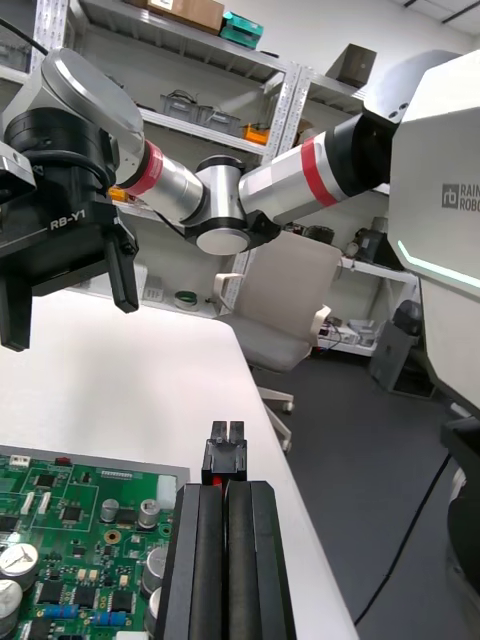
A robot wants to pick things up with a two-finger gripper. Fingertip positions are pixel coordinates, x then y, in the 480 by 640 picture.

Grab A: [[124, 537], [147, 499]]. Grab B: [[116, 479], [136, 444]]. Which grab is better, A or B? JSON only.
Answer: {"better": "A", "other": "misses"}

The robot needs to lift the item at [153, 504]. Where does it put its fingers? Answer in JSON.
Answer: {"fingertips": [[81, 506], [176, 527]]}

